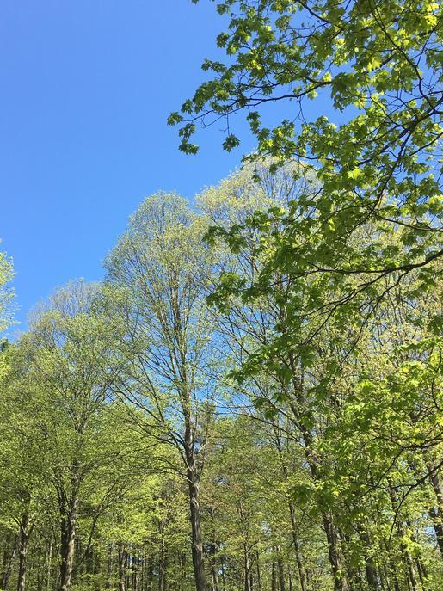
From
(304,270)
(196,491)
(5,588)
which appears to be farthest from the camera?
(5,588)

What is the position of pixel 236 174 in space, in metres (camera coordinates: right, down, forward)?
(0.42, -3.40, 13.67)

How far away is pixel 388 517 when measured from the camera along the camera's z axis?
9.21 m

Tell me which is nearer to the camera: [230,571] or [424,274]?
[424,274]

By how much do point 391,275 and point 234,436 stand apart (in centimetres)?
575

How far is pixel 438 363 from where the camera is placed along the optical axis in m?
6.56

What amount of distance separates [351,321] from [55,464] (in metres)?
15.2

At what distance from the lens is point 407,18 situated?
13.8ft

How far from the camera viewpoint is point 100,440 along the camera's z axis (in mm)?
16491

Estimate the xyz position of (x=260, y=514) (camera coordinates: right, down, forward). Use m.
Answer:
(1.53, 8.66, 18.13)

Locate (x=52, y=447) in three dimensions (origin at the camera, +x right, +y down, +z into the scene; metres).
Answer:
(-6.53, 5.87, 17.42)

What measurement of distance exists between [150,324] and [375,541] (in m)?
7.69

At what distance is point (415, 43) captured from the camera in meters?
4.71

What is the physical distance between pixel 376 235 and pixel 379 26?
32.7 feet

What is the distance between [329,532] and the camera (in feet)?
37.9

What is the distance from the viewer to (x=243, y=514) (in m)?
19.8

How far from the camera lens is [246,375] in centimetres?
487

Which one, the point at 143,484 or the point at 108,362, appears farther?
the point at 143,484

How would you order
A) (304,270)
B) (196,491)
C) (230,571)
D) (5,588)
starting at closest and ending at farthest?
(304,270) < (196,491) < (5,588) < (230,571)

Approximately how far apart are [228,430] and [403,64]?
37.3ft

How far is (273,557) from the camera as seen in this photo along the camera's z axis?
20656 mm

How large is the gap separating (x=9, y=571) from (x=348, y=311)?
30979mm

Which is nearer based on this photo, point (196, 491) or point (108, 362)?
point (196, 491)
